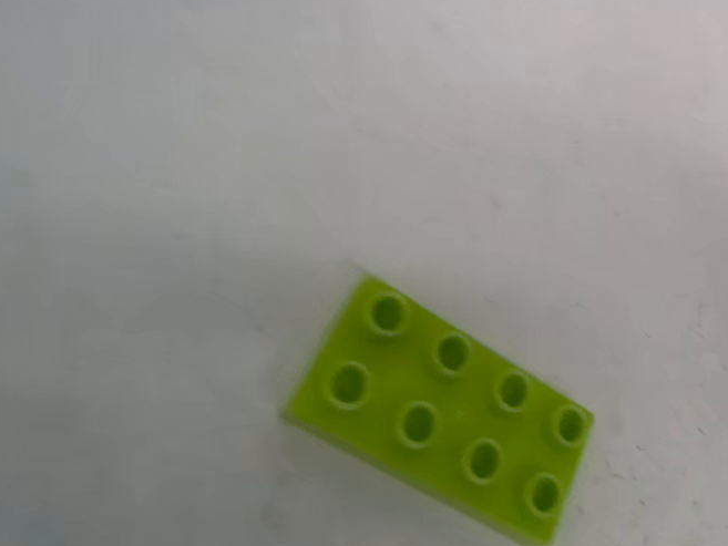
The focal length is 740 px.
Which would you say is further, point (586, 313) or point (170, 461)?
point (586, 313)

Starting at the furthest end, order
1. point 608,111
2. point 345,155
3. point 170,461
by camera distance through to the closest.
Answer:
1. point 608,111
2. point 345,155
3. point 170,461

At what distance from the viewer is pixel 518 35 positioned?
21.0cm

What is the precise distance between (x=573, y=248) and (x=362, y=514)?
0.270 feet

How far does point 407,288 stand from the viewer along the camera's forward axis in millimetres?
180

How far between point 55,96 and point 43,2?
0.019m

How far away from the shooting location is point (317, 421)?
156 mm

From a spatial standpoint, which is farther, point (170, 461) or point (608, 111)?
point (608, 111)

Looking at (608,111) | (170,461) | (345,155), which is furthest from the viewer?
(608,111)

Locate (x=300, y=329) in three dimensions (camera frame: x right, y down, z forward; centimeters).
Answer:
(-1.1, 1.1, 17.0)

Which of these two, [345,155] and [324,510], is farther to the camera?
[345,155]

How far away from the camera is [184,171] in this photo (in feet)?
0.565

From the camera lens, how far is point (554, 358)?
0.609 ft

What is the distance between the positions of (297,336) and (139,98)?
5.5 cm

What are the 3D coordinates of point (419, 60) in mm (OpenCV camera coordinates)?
(15, -51, 197)

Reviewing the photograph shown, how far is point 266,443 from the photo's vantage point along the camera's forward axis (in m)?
0.162

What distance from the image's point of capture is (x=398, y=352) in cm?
16.4

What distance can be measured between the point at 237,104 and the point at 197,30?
0.017 m

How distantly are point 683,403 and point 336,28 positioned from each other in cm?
12.9

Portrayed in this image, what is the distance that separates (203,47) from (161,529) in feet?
0.303

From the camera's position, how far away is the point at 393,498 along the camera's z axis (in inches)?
6.55

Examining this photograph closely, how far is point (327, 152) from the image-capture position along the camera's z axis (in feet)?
0.600

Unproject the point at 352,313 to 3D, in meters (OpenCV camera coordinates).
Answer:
(-0.001, 0.008, 0.163)
